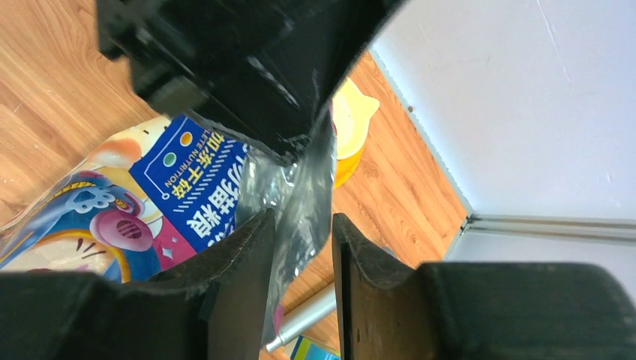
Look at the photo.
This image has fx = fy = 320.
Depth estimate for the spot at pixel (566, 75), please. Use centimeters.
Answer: 42.3 cm
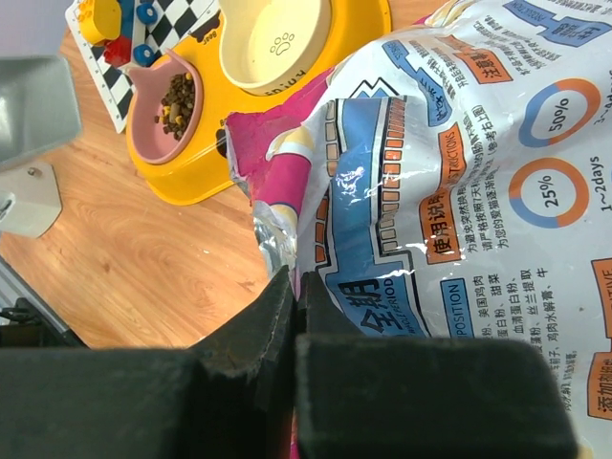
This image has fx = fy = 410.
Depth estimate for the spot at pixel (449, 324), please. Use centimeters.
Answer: 14.9 cm
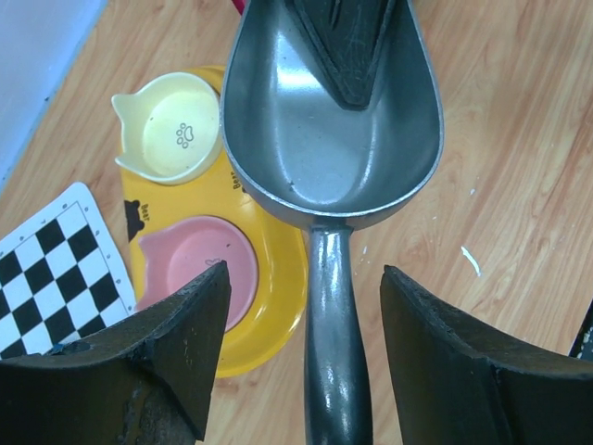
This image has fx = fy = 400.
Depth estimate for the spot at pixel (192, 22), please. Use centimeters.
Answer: 54.4 cm
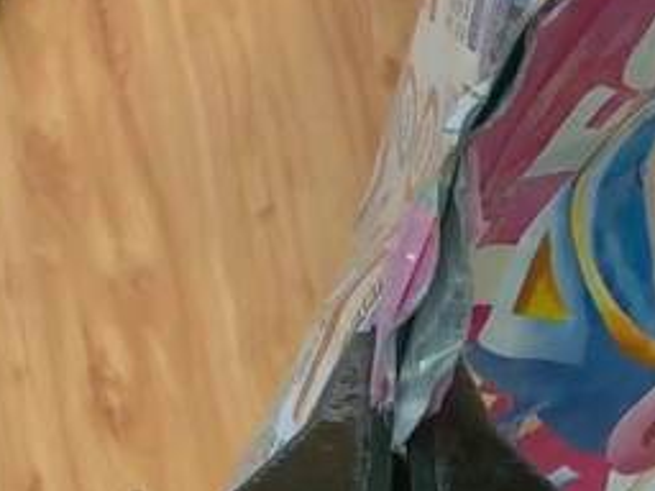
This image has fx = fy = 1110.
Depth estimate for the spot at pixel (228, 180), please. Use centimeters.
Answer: 49.0 cm
